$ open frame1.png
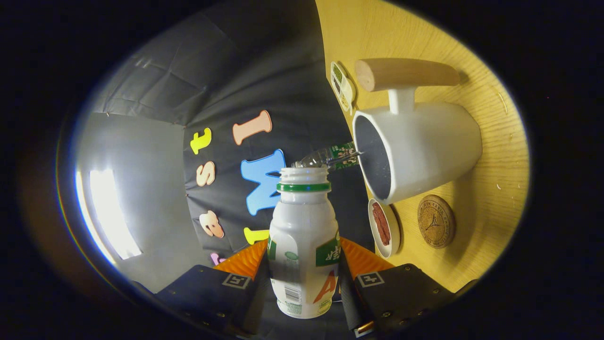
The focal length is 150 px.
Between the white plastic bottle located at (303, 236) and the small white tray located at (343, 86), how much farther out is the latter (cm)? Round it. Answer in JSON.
{"value_cm": 25}
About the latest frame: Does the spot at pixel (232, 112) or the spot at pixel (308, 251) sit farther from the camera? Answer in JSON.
{"value": "spot at pixel (232, 112)"}
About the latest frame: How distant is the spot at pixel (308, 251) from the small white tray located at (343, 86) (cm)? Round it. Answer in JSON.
{"value_cm": 42}
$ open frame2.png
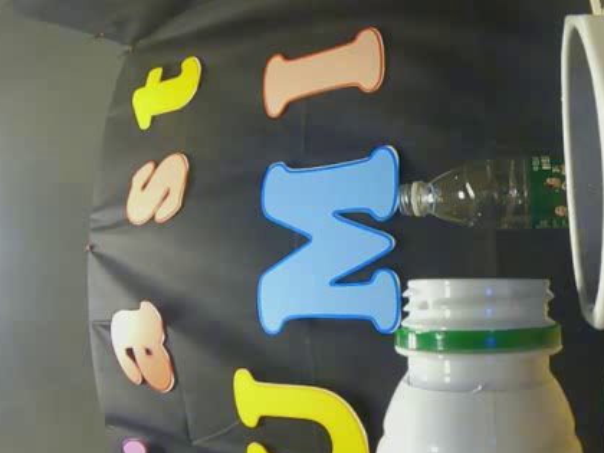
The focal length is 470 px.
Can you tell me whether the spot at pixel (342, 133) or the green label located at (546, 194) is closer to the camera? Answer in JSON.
{"value": "green label located at (546, 194)"}
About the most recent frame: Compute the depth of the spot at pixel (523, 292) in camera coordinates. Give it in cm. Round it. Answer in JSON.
{"value_cm": 9}
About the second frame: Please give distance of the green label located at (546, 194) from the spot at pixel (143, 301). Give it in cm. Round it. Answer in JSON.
{"value_cm": 106}
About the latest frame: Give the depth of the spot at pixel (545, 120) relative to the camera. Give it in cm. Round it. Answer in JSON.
{"value_cm": 68}
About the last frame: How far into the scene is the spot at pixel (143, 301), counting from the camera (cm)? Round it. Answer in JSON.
{"value_cm": 113}
